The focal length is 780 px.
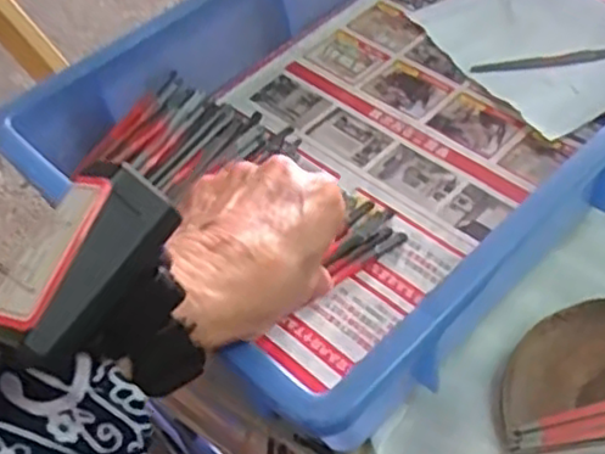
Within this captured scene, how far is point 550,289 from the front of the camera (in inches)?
15.89

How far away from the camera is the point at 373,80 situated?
0.540 m

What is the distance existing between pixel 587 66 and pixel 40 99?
34.7 centimetres

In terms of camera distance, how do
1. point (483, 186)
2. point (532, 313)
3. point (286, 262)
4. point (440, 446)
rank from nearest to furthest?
point (286, 262)
point (440, 446)
point (532, 313)
point (483, 186)

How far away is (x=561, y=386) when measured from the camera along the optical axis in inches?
14.54

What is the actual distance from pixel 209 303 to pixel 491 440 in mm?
149

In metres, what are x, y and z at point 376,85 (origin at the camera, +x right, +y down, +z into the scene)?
(0.052, -0.098, 0.537)

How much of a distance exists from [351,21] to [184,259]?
33.0cm

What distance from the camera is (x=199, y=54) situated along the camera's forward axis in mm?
514

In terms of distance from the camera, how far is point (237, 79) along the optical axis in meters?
0.549

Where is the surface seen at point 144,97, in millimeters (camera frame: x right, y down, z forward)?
(-99, -82, 506)

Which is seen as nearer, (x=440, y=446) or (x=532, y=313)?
(x=440, y=446)

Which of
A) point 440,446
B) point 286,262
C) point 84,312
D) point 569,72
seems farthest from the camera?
point 569,72

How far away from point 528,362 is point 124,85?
0.961 feet

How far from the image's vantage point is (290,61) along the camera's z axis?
56.9 centimetres

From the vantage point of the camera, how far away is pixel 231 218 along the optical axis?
1.089ft

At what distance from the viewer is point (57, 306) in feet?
0.829

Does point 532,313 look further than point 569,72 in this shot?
No

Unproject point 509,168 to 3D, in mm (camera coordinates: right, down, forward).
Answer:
(127, -36, 466)

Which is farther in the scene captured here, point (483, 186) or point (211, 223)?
point (483, 186)

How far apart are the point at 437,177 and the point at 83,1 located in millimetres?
1396

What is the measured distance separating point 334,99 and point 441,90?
0.073m

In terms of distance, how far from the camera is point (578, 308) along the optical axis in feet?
1.271
